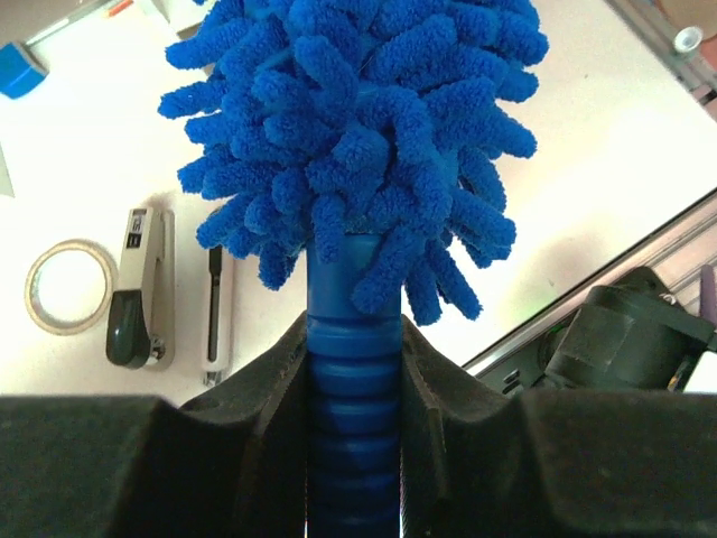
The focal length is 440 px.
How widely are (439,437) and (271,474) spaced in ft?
0.08

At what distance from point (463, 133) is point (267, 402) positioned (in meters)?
0.07

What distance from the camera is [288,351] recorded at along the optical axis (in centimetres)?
10.6

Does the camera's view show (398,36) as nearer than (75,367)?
Yes

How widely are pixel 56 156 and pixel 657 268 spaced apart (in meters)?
0.60

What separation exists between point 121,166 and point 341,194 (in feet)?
1.41

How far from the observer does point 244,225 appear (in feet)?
0.37

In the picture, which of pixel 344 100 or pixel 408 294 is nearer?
pixel 344 100

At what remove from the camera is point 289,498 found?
80mm

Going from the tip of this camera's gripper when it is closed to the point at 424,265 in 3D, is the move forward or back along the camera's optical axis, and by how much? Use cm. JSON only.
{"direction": "back", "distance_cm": 3.6}

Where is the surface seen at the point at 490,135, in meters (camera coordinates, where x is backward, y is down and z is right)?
(-0.102, -0.031, 0.031)

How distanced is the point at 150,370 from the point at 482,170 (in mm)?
399

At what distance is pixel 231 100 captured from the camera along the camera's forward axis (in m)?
0.10

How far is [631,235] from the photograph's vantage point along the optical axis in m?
0.40

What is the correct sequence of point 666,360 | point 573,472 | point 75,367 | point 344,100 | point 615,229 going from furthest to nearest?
1. point 75,367
2. point 615,229
3. point 666,360
4. point 344,100
5. point 573,472

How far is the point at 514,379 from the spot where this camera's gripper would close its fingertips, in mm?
281

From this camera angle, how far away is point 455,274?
0.12 m

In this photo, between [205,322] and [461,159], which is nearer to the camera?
[461,159]

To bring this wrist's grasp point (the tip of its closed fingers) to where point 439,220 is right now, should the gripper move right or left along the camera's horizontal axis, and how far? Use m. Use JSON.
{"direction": "right", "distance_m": 0.020}

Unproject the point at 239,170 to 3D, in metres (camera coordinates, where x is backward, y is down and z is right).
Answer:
(-0.102, -0.023, -0.028)

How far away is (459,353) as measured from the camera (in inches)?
15.51

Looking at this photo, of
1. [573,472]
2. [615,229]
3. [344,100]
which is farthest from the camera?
[615,229]

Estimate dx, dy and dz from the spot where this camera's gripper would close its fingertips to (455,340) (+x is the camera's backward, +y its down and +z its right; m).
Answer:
(-0.247, 0.047, 0.089)

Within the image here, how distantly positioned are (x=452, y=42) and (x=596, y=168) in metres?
0.37

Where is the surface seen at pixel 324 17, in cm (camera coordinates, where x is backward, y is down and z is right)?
(-9.2, -5.3, -0.7)

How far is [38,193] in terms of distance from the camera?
45.1 centimetres

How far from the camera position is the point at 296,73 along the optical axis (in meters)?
0.10
